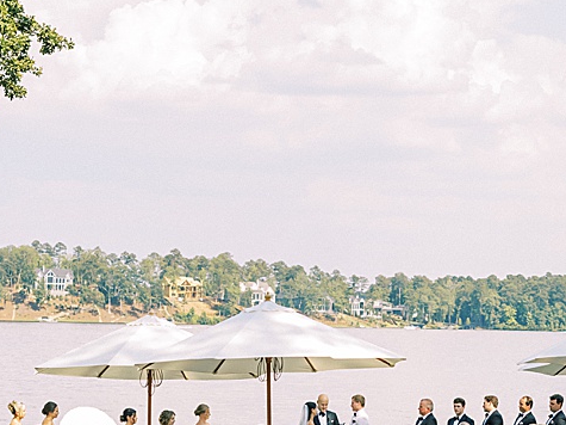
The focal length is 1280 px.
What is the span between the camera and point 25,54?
17523mm

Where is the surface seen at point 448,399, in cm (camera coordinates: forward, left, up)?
(6991, -912, -1030)

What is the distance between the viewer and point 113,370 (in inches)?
703

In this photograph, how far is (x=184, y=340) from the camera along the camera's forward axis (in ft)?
50.4

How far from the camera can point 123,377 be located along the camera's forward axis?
731 inches

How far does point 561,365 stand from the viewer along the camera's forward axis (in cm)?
1734

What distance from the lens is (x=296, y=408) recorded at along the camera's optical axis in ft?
237

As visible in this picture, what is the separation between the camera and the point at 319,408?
1804cm

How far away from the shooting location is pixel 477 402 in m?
68.4

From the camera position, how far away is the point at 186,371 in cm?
1706
